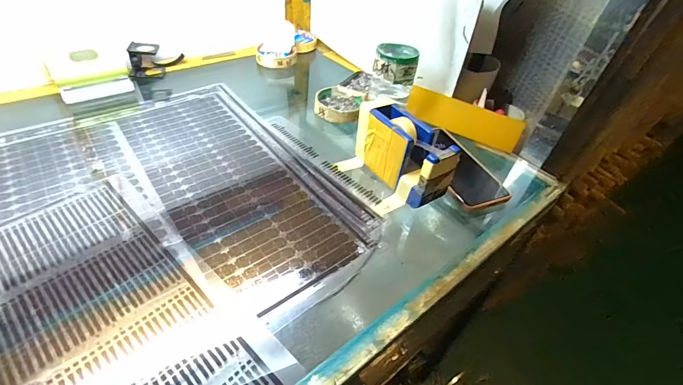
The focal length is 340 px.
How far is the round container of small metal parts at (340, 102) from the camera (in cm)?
57.3
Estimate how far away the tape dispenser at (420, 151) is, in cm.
42.6
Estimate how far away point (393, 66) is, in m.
0.492
